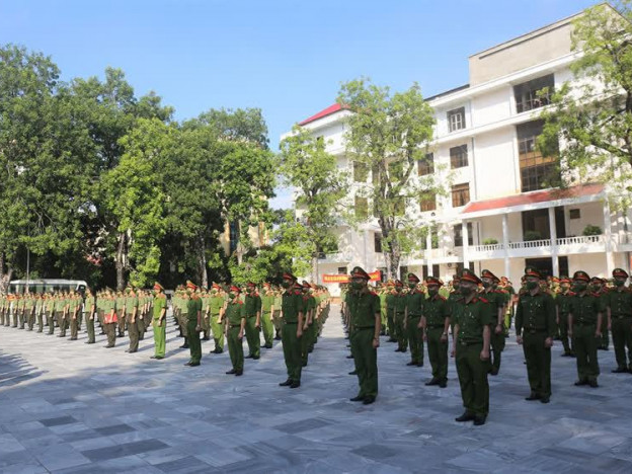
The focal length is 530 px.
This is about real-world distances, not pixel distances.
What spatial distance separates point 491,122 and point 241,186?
17.9m

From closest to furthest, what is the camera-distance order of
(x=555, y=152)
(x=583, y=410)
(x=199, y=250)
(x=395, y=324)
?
(x=583, y=410)
(x=395, y=324)
(x=555, y=152)
(x=199, y=250)

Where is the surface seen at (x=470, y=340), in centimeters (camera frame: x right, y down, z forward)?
(191, 128, 657)

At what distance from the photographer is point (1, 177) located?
33.2 m

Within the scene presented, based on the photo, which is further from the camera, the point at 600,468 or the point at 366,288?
the point at 366,288

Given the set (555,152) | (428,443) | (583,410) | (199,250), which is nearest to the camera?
(428,443)

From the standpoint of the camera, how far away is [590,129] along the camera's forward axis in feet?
71.9

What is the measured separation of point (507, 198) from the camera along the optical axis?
34815 mm

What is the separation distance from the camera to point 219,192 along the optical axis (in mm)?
39852

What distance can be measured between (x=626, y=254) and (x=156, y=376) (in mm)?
28944

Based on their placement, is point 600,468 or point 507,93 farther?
point 507,93

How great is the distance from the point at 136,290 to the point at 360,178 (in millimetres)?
18556

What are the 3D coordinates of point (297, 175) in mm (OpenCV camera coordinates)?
(-1232, -4031, 34929)

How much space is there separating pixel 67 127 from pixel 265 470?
35.8 meters

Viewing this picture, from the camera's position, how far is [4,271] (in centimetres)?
3932

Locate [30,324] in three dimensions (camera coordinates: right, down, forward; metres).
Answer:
(-12.87, 3.95, 23.89)

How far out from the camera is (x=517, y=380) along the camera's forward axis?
9434 mm

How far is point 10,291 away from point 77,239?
8.06m

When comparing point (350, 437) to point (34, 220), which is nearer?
point (350, 437)

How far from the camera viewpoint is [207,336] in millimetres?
17505

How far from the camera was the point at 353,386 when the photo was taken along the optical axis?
9083mm

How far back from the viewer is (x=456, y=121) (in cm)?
3899

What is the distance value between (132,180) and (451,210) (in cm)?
2213
